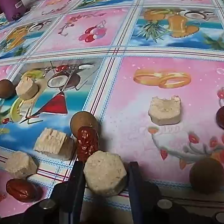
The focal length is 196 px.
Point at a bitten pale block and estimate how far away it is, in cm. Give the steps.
Position in the image: (164, 110)
Edges: (147, 112), (182, 109)
Span in the image = √((182 − 147)² + (112 − 109)²) = 35 px
Real span ≈ 2.5 cm
Distance from the camera = focal length × real span ÷ span in the image = 196 × 2.5 ÷ 35 = 14.0 cm
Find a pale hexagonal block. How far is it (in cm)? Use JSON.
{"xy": [104, 176], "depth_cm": 10.4}
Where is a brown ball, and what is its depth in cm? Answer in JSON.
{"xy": [207, 174], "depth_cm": 9.7}
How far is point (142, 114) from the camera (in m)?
0.154
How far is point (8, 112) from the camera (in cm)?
19.8
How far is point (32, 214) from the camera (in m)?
0.068
